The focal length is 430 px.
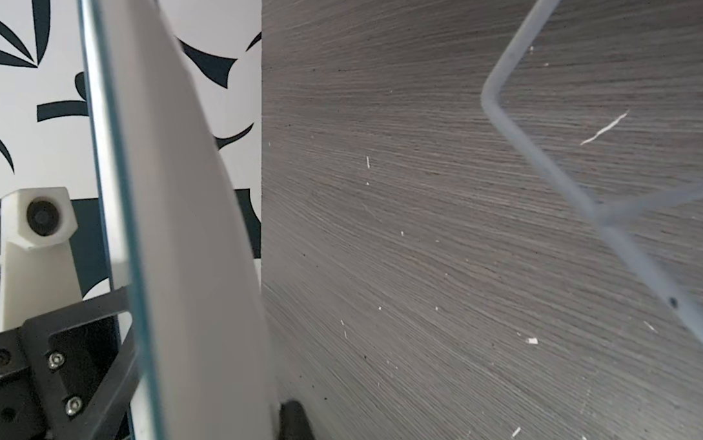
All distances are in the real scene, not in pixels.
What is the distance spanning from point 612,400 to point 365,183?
0.223 metres

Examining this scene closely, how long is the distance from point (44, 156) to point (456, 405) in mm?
535

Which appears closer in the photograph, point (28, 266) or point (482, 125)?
point (28, 266)

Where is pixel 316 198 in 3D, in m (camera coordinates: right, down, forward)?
(-0.043, -0.024, 0.493)

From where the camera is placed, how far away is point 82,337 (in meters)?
0.187

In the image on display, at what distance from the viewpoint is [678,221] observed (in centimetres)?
22.1

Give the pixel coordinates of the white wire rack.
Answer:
(550, 6)

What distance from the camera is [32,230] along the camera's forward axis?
20.4 cm

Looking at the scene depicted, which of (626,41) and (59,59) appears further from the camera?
(59,59)

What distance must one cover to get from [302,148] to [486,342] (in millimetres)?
284

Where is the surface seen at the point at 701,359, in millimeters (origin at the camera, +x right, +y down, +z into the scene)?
(141, 52, 222)

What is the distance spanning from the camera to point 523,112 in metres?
0.272

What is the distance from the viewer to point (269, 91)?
573 millimetres

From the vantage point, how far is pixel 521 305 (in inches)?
11.39

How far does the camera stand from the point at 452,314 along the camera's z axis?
1.107ft

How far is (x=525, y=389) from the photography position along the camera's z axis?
0.969 ft

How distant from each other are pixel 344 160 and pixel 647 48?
25.8 centimetres

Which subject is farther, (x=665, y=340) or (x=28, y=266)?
(x=665, y=340)
